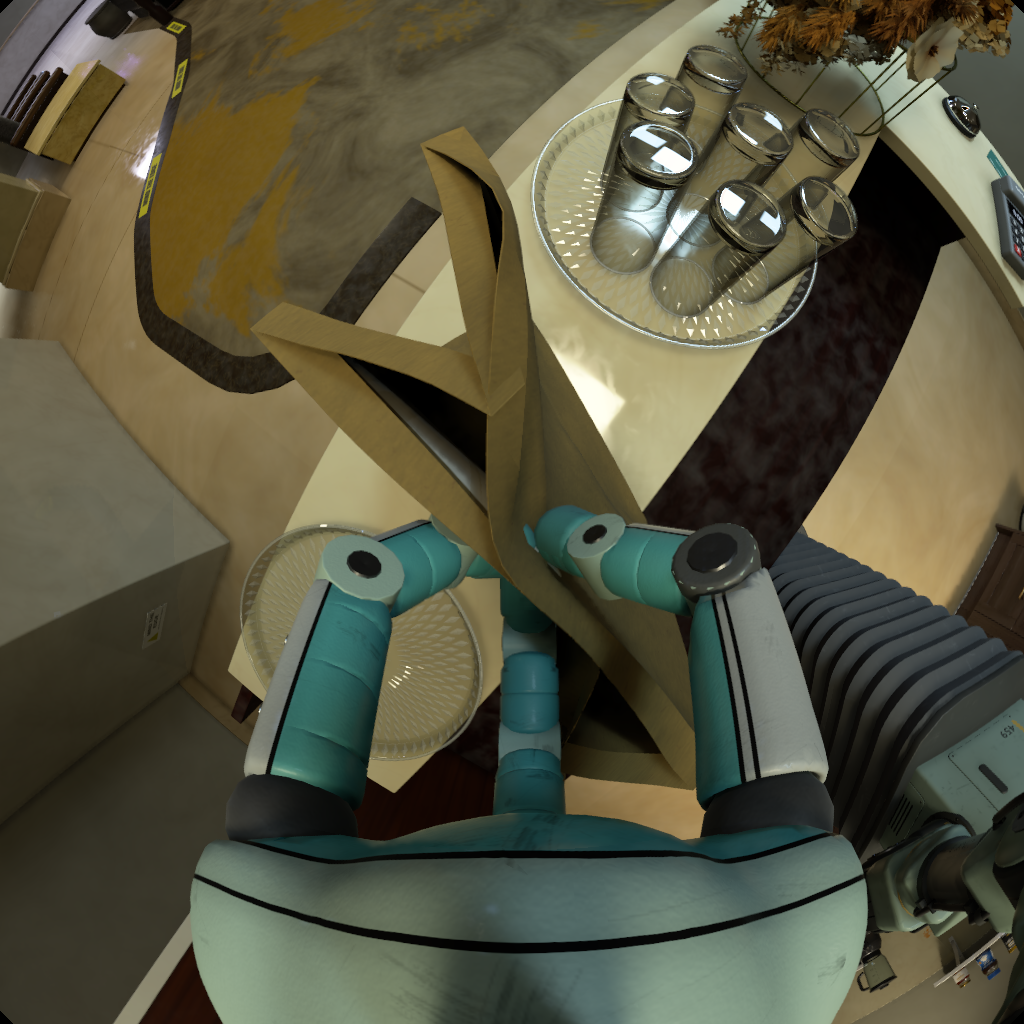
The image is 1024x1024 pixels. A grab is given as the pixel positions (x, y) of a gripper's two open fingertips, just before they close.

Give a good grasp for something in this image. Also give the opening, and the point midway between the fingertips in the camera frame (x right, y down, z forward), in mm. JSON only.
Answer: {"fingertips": [[666, 68], [746, 105]], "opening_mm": 72, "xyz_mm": [159, -346, 200]}

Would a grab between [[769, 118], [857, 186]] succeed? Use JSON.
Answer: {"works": true}

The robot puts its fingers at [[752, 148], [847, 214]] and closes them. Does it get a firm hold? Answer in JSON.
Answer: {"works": false, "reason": "misses"}

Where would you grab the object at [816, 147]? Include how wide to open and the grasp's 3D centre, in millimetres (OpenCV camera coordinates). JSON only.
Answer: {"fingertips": [[780, 120], [848, 184]], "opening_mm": 72, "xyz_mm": [235, -279, 189]}

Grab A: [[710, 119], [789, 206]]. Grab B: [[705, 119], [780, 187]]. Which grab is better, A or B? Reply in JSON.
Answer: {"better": "B", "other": "blocked"}

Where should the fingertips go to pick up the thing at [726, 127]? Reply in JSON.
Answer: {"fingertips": [[704, 122], [786, 179]]}

